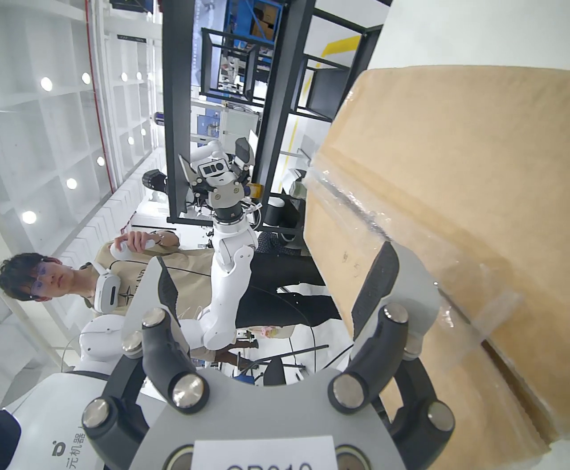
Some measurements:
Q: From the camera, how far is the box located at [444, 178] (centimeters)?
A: 14.6 cm.
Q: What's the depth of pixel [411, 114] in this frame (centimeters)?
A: 17.2 cm.
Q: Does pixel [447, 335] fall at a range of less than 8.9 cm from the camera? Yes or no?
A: No.
